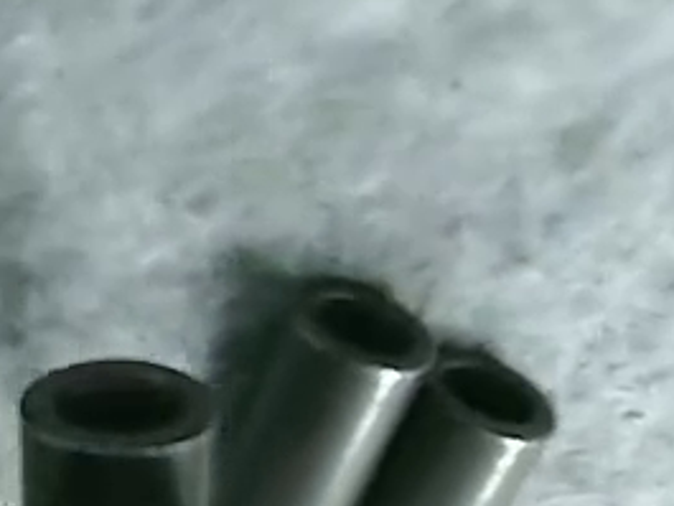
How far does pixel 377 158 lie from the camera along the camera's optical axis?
13.0cm

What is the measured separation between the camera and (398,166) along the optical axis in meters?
0.13

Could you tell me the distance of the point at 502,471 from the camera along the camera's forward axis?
135mm

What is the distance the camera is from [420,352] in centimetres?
13.2

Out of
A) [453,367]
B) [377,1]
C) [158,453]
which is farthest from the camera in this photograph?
[453,367]

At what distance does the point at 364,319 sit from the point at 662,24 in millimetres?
44

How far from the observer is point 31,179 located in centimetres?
12.5

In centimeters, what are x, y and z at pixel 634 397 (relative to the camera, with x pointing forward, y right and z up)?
(15.2, 3.7, -1.9)

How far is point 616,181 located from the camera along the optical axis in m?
0.14

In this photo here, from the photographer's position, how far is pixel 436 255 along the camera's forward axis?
5.42 inches

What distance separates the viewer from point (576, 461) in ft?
0.51

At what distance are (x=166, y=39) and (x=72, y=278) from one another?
0.03 meters

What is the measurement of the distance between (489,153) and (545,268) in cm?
1.7

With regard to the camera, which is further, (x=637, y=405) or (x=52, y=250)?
(x=637, y=405)

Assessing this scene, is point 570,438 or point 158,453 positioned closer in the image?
point 158,453

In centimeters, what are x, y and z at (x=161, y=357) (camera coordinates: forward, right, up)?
(13.9, -2.1, -1.3)

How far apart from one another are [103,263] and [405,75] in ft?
0.13

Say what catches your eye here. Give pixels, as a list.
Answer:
- dark sleeve (118,418)
